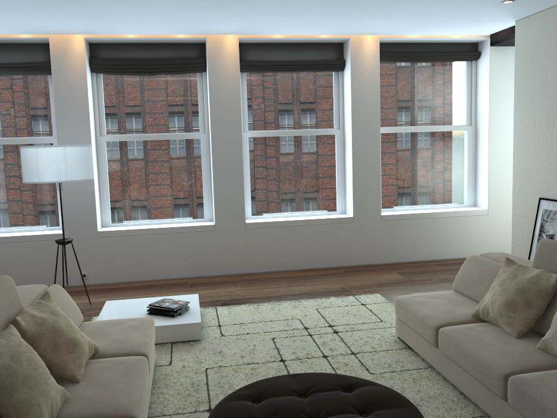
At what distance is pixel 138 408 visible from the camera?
2656 mm

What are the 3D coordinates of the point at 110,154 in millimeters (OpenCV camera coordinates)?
(-2162, -695, 6745)

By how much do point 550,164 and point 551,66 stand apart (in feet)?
3.37

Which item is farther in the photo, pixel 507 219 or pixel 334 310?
pixel 507 219

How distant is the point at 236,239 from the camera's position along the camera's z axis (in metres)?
6.82

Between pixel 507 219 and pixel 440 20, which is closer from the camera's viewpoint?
pixel 440 20

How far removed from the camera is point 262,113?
707 cm

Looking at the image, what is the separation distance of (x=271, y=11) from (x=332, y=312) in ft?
10.0

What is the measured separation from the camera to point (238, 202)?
677 cm

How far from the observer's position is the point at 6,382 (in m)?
2.26

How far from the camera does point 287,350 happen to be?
423 cm

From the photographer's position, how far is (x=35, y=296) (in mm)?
3584

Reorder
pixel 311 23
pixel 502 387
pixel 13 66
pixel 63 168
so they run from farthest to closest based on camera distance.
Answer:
1. pixel 13 66
2. pixel 311 23
3. pixel 63 168
4. pixel 502 387

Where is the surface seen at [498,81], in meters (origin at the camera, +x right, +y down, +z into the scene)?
(3.00, -1.75, 7.22)

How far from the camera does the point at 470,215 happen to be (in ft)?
24.2

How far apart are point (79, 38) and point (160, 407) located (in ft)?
15.2

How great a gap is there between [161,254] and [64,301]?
9.66 feet

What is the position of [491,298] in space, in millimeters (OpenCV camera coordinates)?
(1460, 610, 3629)

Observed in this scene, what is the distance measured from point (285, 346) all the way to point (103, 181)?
12.1 ft

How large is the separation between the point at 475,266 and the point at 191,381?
2396 millimetres

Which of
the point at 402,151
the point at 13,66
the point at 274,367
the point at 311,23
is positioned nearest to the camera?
the point at 274,367

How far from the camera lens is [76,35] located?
6208mm

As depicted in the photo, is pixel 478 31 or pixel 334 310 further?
pixel 478 31
